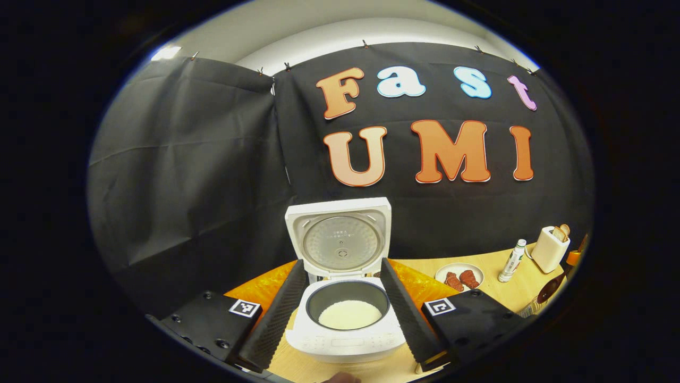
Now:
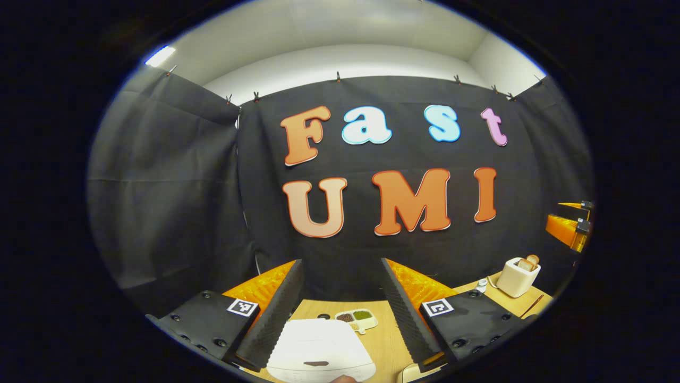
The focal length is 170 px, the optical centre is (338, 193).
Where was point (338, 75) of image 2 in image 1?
[364, 43]
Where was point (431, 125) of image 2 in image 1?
[462, 83]
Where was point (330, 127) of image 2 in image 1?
[365, 84]
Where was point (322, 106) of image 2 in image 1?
[354, 67]
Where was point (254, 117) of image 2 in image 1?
[288, 83]
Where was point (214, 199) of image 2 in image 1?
[256, 156]
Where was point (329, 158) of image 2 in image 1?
[367, 111]
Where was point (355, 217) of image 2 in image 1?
[396, 164]
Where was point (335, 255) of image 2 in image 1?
hidden
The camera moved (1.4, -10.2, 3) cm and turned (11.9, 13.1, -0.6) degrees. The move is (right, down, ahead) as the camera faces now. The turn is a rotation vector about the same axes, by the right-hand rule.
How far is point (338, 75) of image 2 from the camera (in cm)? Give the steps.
Match in image 1: (364, 43)
Lens distortion: too large to triangulate
Depth by eye ≈ 83.4 cm
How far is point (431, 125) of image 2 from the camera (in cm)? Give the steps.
Match in image 1: (462, 83)
Lens distortion: too large to triangulate
Depth by eye ≈ 63.8 cm
